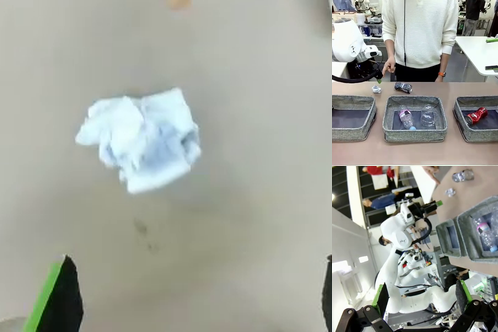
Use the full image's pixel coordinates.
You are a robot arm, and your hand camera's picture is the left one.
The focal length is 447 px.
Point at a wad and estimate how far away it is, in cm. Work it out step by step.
Location: (140, 140)
Edges: (97, 149), (200, 134)
Size in the image = √((200 - 97)² + (149 - 134)²) = 104 px
Real size ≈ 5.4 cm
Distance = focal length × real size / size in the image = 447 × 5.4 / 104 = 23.2 cm
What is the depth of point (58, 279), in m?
0.125
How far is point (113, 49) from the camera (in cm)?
24.0
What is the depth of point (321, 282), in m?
0.255
